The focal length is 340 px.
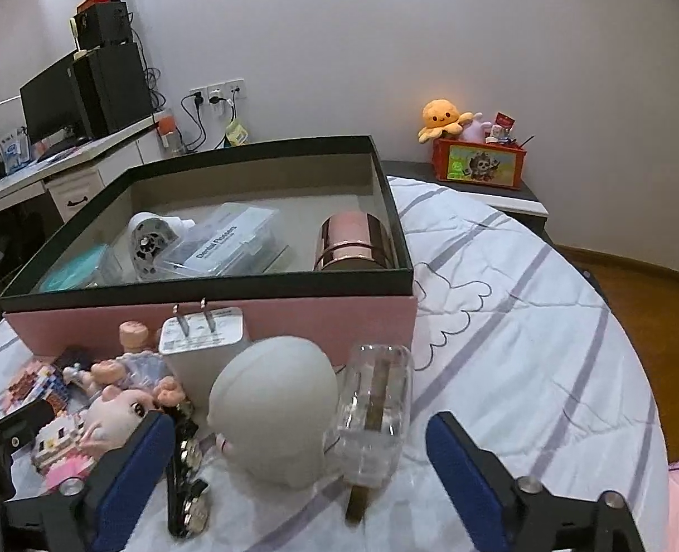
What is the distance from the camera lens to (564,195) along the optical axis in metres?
1.31

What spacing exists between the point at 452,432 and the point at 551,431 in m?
0.09

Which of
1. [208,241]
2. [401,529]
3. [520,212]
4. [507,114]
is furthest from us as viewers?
[507,114]

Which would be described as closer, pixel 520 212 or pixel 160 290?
pixel 160 290

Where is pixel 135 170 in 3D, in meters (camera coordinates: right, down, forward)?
(-0.230, -0.132, 0.337)

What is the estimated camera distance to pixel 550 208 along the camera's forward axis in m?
1.35

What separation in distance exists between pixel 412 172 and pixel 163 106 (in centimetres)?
110.5

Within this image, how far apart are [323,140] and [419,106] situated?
1081mm

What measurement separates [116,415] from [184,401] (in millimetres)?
36

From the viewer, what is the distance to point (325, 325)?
163mm

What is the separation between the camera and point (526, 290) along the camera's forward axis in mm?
218

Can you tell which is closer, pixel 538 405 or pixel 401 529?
pixel 401 529

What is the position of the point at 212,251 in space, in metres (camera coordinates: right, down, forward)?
(-0.080, -0.017, 0.209)

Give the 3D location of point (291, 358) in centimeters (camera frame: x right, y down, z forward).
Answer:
(-1.5, 2.7, 10.9)

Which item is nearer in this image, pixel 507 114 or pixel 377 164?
pixel 377 164

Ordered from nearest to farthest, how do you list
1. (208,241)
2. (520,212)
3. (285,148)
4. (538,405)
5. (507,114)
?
(538,405)
(208,241)
(285,148)
(520,212)
(507,114)

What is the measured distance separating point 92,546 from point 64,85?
180.7 cm

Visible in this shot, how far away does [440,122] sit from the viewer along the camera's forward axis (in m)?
1.09

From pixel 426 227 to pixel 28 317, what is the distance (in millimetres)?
316

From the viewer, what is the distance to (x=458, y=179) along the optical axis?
3.817 ft

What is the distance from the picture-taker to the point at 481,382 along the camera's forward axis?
0.16 meters

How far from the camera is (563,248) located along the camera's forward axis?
4.772ft

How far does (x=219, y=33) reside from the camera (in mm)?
1075
